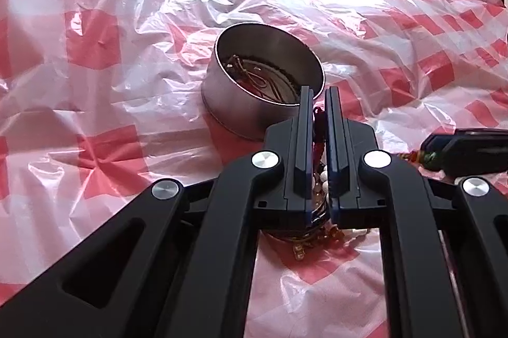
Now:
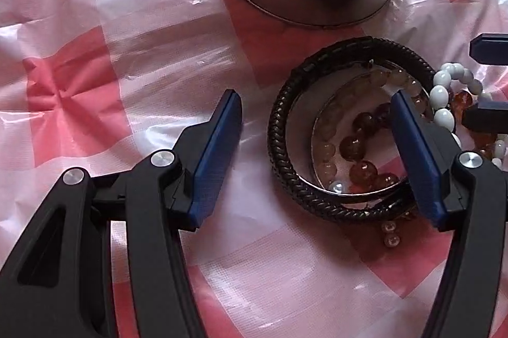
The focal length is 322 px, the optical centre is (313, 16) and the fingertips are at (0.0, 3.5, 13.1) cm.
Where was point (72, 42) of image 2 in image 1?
[112, 131]
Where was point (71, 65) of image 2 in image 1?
[110, 144]
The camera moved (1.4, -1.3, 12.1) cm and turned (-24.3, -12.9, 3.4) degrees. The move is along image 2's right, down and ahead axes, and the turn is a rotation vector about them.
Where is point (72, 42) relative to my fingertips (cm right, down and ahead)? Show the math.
Same point in image 1: (112, 131)
Lens distortion: large, but it mostly cancels out here
Without the rotation = (112, 131) rotated by (24.3, 12.9, -3.4) degrees = (212, -7)
Disparity in x = 212 - 72 = 140 px
Pixels from centre = 212 - 313 = -101 px
Depth = (focal length · move right - pixels from centre · move ahead) / disparity = (322 · 1.4 - (-101) · 12.1) / 140 = (450.8 - (-1222.1)) / 140 = 1672.9 / 140 = 11.9 cm
Right of the camera ≈ -11.2 cm
Down from the camera ≈ 1.2 cm
Offset = (right, down, depth) - fingertips = (-11.2, 1.2, 11.9) - (0.0, 3.5, 13.1) = (-11.2, -2.3, -1.2) cm
Between the fingers? no
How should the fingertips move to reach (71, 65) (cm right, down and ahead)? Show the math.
Same point in image 1: (110, 144)
Lens distortion: large, but it mostly cancels out here
Without the rotation = (110, 144) rotated by (24.3, 12.9, -3.4) degrees = (213, 4)
Disparity in x = 213 - 71 = 142 px
Pixels from centre = 213 - 313 = -100 px
Depth = (focal length · move right - pixels from centre · move ahead) / disparity = (322 · 1.4 - (-100) · 12.1) / 142 = (450.8 - (-1210)) / 142 = 1660.8 / 142 = 11.7 cm
Right of the camera ≈ -11.3 cm
Down from the camera ≈ 2.3 cm
Offset = (right, down, depth) - fingertips = (-11.3, 2.3, 11.7) - (0.0, 3.5, 13.1) = (-11.3, -1.2, -1.4) cm
Between the fingers? no
